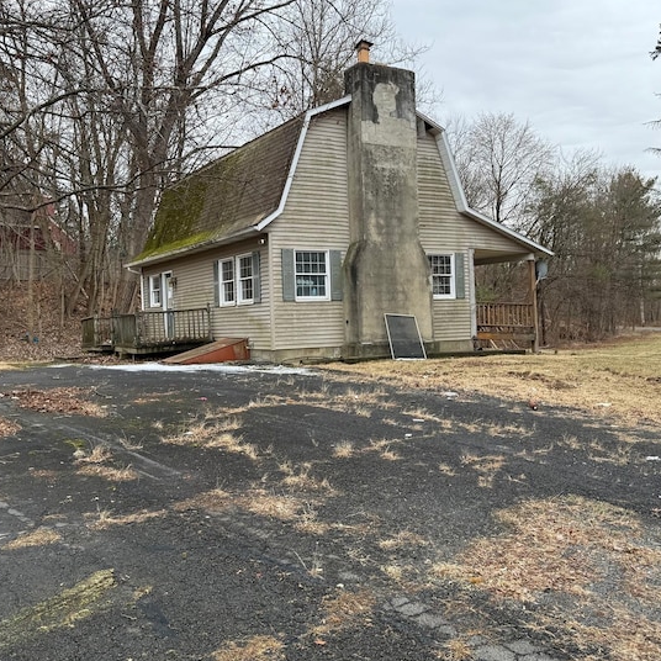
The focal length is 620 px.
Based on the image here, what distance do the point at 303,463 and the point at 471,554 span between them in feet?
7.19

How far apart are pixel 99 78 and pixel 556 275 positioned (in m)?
28.2

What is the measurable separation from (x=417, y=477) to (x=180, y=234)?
1597 cm

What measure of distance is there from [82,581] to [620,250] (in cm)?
3677

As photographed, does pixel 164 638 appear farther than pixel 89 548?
No

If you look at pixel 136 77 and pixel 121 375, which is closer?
pixel 136 77

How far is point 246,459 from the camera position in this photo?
5395 millimetres

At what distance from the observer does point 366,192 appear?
622 inches

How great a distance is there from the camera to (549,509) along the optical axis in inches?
158

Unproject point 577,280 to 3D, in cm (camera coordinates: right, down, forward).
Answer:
(1291, -261, 3224)

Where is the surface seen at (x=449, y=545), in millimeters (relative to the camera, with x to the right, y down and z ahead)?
(659, 1191, 3432)

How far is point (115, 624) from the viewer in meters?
2.61

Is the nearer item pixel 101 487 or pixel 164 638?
pixel 164 638

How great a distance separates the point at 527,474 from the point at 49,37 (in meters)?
5.97

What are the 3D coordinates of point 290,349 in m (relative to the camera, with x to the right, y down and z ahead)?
(-0.98, 0.47, 15.26)

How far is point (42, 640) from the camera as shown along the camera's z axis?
252 centimetres

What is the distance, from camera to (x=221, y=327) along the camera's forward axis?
56.6 ft

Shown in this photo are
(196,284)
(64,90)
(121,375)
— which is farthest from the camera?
(196,284)

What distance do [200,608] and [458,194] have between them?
1636 centimetres

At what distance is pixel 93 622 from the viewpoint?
2.64 m

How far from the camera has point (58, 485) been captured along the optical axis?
15.5ft

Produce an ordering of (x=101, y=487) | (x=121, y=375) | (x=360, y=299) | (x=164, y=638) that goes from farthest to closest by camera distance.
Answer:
(x=360, y=299) > (x=121, y=375) > (x=101, y=487) > (x=164, y=638)

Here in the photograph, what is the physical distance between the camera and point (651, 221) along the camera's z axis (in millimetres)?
35695
